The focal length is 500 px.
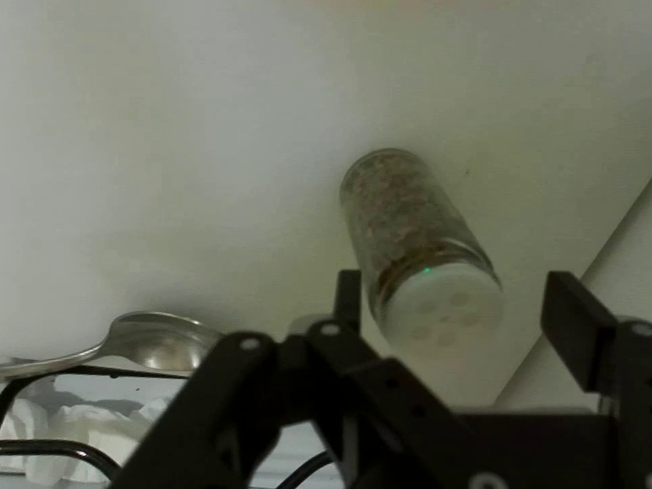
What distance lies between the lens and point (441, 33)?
196 millimetres

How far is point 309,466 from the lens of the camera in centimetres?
28.3

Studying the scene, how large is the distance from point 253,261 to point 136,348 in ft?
0.225

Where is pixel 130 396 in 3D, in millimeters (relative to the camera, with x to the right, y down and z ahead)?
(-111, 87, 293)

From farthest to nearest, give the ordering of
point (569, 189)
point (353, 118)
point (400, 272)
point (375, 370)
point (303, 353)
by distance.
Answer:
1. point (569, 189)
2. point (353, 118)
3. point (400, 272)
4. point (303, 353)
5. point (375, 370)

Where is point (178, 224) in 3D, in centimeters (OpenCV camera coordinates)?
(-6.6, -0.9, 22.9)

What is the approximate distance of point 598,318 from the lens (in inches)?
4.95

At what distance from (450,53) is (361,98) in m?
0.040

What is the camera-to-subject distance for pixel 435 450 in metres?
0.074

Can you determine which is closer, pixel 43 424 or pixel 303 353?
pixel 303 353

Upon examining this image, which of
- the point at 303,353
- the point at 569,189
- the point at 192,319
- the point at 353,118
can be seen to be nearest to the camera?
the point at 303,353

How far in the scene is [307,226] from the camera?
236 millimetres

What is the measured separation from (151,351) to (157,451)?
167mm

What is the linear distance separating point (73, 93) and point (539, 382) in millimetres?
276

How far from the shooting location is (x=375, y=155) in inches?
8.51

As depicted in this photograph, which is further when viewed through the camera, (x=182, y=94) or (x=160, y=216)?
(x=160, y=216)

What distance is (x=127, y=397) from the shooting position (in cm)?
29.3

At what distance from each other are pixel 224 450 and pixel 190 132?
0.489 ft

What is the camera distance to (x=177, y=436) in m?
0.088

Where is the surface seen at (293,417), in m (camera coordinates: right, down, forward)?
(-0.008, 0.041, 0.119)

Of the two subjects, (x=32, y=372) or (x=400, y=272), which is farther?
(x=32, y=372)

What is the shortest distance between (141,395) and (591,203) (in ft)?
0.871

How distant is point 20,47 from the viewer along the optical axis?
0.614 feet
